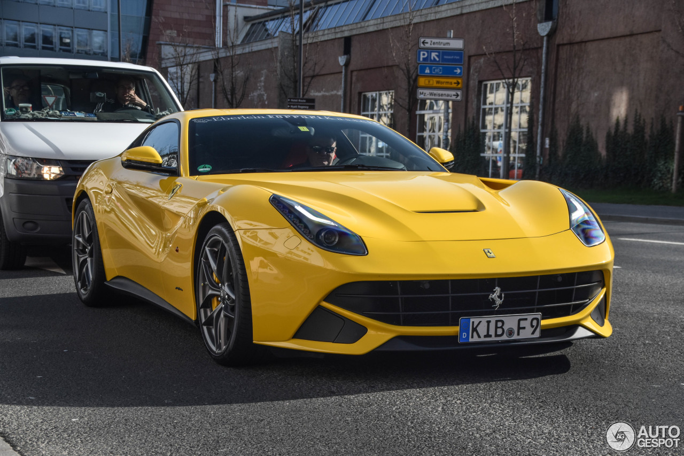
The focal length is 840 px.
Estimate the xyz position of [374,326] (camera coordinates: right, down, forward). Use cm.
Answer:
(14, 43, 372)

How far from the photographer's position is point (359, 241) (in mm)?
3787

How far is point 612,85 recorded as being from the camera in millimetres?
24328

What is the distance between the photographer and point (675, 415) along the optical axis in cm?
344

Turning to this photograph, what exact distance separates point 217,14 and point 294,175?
178 ft

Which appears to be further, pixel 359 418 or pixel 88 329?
pixel 88 329

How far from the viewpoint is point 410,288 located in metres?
3.74

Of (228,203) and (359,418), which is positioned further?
(228,203)

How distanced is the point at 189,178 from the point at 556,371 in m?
2.28

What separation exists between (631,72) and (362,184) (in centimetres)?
2122

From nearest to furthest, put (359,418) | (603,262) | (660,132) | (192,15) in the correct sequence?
(359,418) → (603,262) → (660,132) → (192,15)

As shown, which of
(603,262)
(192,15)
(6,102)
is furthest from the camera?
(192,15)

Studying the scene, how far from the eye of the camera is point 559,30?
2614 centimetres

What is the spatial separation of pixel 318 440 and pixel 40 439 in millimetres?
1055

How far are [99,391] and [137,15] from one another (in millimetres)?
60403

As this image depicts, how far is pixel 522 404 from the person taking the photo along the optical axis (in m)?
3.59

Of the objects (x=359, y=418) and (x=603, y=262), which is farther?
(x=603, y=262)

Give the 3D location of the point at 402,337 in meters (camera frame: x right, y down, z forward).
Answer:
(0.27, 0.49, 3.77)

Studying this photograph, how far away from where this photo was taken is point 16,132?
8.05 metres

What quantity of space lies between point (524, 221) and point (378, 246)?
87 centimetres

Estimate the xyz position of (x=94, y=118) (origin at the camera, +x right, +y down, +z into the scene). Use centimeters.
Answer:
(-261, -116, 889)

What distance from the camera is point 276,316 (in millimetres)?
3854

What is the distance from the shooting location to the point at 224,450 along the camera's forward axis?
3.04 metres
